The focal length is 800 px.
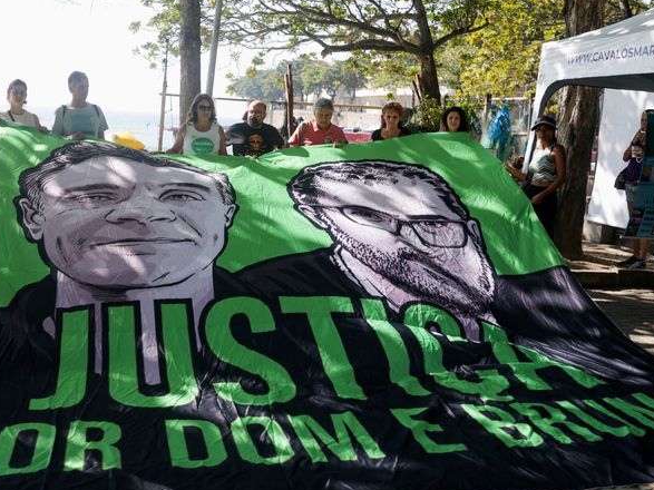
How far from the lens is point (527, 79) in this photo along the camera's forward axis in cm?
2806

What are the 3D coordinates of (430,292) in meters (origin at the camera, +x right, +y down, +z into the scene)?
(0.63, 0.29, 4.92)

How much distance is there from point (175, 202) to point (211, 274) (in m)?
0.62

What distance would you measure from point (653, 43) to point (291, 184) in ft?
10.1

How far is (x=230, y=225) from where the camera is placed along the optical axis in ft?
16.3

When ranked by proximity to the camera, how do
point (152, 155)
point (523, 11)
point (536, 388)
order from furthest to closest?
point (523, 11), point (152, 155), point (536, 388)

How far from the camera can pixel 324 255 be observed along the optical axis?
4.93 meters

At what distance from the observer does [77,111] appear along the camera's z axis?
653 cm

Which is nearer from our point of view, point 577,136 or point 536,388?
point 536,388

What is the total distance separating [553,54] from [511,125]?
24.2 feet

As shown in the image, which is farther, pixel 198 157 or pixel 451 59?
pixel 451 59

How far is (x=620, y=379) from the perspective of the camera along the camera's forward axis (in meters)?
4.54

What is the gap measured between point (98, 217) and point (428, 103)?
15.4 meters

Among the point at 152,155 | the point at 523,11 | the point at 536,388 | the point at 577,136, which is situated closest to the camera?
the point at 536,388

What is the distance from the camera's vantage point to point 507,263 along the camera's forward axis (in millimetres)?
5281

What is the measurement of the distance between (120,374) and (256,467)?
1.02 meters

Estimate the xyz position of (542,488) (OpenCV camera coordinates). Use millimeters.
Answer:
(900, 1020, 3403)

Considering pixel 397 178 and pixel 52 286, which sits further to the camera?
pixel 397 178

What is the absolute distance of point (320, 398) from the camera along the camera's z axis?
4033 millimetres

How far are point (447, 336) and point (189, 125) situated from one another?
3.32 metres

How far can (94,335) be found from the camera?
4.21 metres

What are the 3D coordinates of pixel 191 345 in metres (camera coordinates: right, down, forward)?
(-0.73, 0.54, 4.26)

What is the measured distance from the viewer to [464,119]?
7040 mm
